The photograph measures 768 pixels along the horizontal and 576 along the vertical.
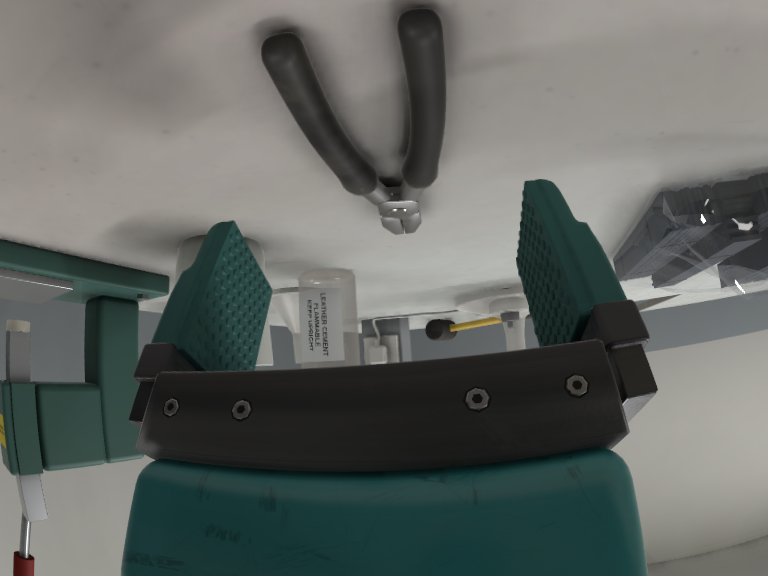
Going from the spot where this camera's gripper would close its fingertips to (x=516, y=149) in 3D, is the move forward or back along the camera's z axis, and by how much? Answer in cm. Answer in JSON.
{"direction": "forward", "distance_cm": 4.4}

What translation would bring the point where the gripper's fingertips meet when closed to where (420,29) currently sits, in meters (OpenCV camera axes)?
(0.011, -0.054, -0.043)

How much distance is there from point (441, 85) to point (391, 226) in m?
0.13

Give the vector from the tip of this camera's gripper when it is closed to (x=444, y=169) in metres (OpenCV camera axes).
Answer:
(0.033, -0.046, 0.064)

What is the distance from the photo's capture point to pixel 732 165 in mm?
170

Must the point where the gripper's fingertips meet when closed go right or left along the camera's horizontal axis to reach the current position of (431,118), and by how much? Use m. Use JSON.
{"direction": "right", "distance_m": 0.018}

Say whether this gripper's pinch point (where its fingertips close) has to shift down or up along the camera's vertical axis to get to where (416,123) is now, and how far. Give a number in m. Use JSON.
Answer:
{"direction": "up", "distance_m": 0.044}

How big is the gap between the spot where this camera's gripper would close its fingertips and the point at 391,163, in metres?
0.07

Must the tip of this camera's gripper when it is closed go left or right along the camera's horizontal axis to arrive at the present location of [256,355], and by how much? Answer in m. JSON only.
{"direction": "left", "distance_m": 0.044}

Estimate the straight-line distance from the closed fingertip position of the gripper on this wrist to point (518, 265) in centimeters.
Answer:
5.1

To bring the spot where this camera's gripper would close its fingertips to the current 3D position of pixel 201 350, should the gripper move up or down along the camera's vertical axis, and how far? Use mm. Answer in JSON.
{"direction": "down", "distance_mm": 33}

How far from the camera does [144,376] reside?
8.2 centimetres

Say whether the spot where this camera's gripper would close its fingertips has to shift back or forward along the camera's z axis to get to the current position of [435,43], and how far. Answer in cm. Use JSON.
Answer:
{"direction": "back", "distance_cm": 3.9}

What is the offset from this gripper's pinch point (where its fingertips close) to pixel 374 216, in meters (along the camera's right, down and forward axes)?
(-0.006, -0.032, 0.127)

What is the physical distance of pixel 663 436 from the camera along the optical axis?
2.08 metres

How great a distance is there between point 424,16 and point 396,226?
0.519 feet

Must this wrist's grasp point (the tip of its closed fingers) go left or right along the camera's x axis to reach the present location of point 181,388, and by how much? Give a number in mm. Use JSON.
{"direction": "left", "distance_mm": 42}

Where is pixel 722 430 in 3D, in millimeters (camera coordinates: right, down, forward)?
(2444, 1029, 1872)

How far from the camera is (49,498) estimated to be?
930 millimetres
